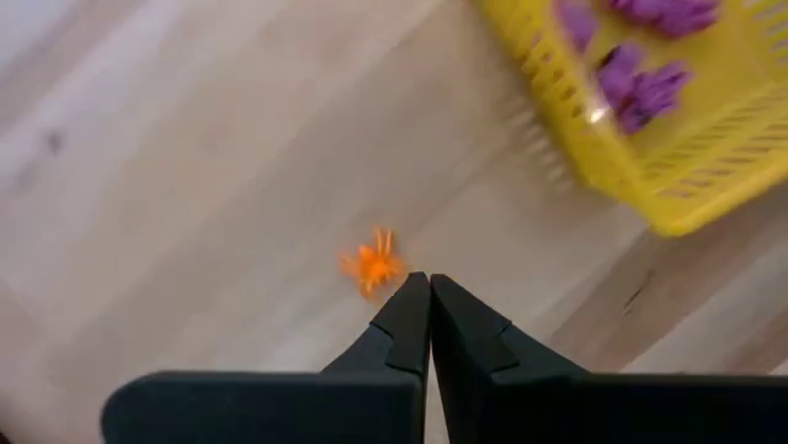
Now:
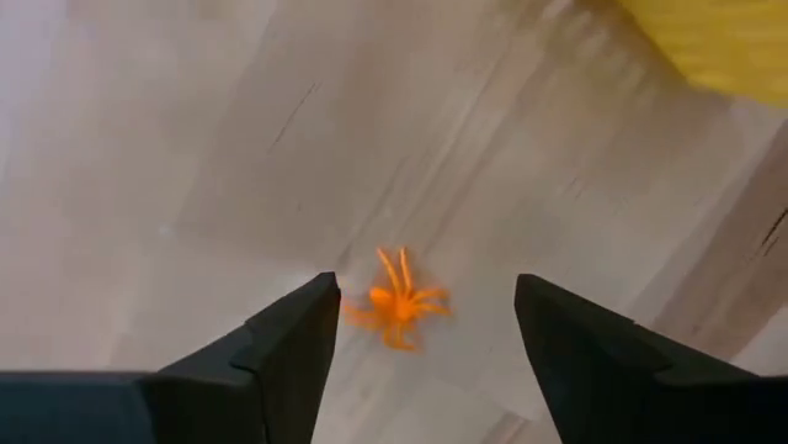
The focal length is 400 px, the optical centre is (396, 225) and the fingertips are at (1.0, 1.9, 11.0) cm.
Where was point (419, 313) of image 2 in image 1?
[388, 274]
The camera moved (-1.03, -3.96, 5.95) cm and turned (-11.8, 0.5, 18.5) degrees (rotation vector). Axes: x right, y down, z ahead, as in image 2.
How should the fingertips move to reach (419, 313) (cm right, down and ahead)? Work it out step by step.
Same point in image 1: (388, 274)
Lens distortion: small
Without the rotation = (388, 274) rotated by (11.8, -0.5, -18.5) degrees = (387, 193)
Parallax in y = 193 - 313 = -120 px
Pixels from centre = 193 - 225 = -32 px
Depth = (focal length * move down - pixels from centre * move ahead) / parallax = (400 * (-3.96) - (-32) * 5.95) / (-120) = (-1584 - (-190.4)) / (-120) = -1393.6 / (-120) = 11.6 cm
Right of the camera = (x - centre x) * depth / focal length = (419 - 396) * 11.6 / 400 = 0.7 cm
Down from the camera = (y - centre y) * depth / focal length = (313 - 225) * 11.6 / 400 = 2.6 cm
Offset = (right, down, depth) - fingertips = (0.7, 2.6, 11.6) - (1.0, 1.9, 11.0) = (-0.3, 0.7, 0.6) cm
Would closing now pinch that exact spot? yes
